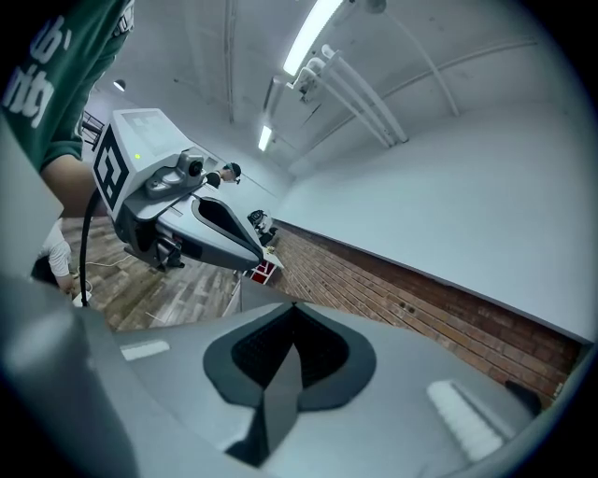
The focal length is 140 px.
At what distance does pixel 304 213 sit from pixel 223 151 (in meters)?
3.633

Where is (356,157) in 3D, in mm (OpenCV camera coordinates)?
(945, -1252, 2002)

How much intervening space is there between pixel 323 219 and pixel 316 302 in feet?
3.479

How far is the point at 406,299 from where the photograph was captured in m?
0.747

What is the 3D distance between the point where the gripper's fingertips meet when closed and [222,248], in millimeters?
77

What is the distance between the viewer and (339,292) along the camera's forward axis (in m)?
1.242

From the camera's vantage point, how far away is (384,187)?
1230mm

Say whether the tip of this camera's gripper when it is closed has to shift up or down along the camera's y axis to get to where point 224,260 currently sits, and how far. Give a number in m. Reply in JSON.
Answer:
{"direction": "up", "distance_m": 0.028}

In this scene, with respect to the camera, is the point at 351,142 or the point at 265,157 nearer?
the point at 351,142

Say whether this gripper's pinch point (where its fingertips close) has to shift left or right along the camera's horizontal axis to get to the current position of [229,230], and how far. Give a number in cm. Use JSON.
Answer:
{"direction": "left", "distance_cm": 7.5}

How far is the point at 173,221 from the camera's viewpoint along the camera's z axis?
0.097 metres

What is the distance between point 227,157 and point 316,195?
347.5cm

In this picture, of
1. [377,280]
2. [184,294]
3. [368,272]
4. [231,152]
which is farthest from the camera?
[231,152]

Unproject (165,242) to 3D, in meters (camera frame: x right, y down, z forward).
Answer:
(-0.124, 0.007, 0.104)

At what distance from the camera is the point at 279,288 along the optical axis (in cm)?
214.1

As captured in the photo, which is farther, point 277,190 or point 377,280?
point 277,190

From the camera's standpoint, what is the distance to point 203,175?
13.8 cm

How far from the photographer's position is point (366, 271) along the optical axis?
3.706ft

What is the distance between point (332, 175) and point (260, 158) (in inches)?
119.78

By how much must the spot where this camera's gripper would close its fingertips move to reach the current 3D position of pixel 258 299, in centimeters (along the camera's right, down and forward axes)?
(-25.1, 37.0, 76.0)

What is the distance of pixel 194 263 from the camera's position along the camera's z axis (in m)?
2.015

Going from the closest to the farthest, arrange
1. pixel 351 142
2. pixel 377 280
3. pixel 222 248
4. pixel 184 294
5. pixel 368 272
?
pixel 222 248 < pixel 377 280 < pixel 368 272 < pixel 184 294 < pixel 351 142

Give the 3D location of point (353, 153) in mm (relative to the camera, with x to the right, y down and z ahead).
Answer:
(964, -1405, 2136)

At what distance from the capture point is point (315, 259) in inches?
71.97

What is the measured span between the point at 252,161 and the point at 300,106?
107.93 inches

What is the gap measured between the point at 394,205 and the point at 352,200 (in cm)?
58.5

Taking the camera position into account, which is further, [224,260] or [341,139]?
[341,139]
